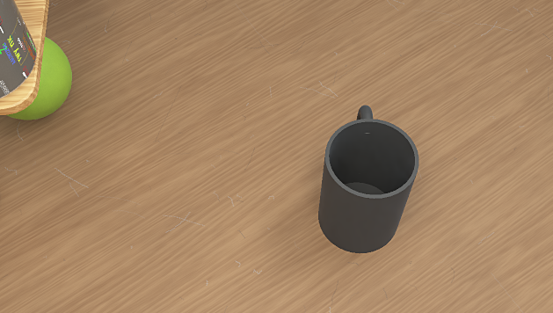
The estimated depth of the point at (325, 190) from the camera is 53.2 cm.
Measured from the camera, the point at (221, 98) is 66.7 cm away.
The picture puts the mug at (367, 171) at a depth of 59.3 cm.
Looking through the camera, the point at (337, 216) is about 53.9 cm away.
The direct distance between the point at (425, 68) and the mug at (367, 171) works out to 15.7 cm.
